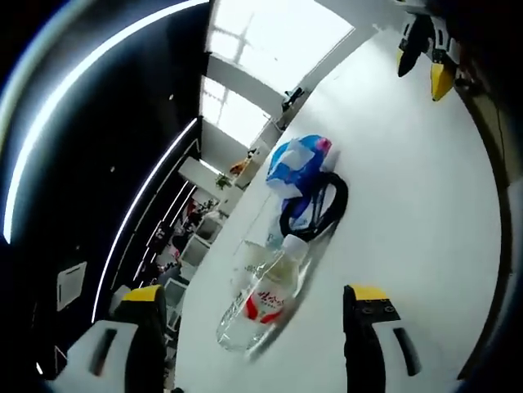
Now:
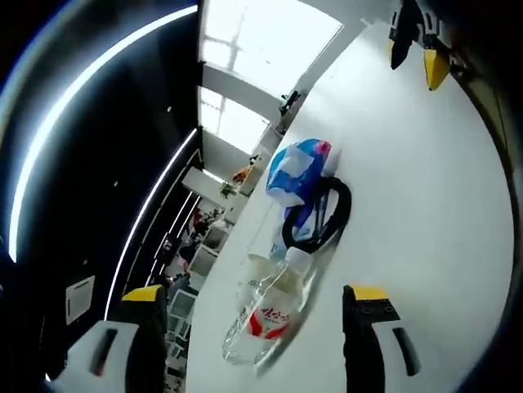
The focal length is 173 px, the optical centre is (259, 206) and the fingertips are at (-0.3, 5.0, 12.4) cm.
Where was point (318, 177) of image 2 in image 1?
[317, 171]
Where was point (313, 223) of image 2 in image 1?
[310, 214]
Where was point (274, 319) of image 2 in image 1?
[270, 303]
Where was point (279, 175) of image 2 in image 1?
[279, 167]
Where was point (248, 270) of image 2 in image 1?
[244, 258]
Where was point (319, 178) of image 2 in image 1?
[318, 173]
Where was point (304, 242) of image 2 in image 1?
[300, 231]
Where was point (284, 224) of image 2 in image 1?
[282, 215]
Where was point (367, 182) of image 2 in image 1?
[364, 181]
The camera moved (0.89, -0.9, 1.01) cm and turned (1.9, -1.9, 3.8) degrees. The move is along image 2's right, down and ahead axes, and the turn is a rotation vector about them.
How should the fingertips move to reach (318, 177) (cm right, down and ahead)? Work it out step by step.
In image 1: (317, 171)
Lens distortion: small
With the camera's turn undone = (317, 171) rotated by (-1.9, 1.9, -3.8) degrees = (321, 173)
Parallax in y = 173 − 177 = -4 px, too small to triangulate
Depth by eye ≈ 29.3 cm
Right of the camera ≈ 10.5 cm
Down from the camera ≈ -5.3 cm
Offset = (right, down, depth) − fingertips = (10.5, -5.3, 29.3) − (-0.3, 5.0, 12.4) = (10.8, -10.3, 16.9) cm
Between the fingers? no
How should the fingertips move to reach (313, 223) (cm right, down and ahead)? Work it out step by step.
In image 1: (310, 214)
Lens distortion: small
With the camera's turn undone = (310, 214) rotated by (-1.9, 1.9, -3.8) degrees = (317, 216)
Parallax in y = 216 − 223 = -7 px, too small to triangulate
Depth by eye ≈ 25.5 cm
Right of the camera ≈ 8.3 cm
Down from the camera ≈ 2.5 cm
Offset = (right, down, depth) − fingertips = (8.3, 2.5, 25.5) − (-0.3, 5.0, 12.4) = (8.6, -2.5, 13.1) cm
Between the fingers? no
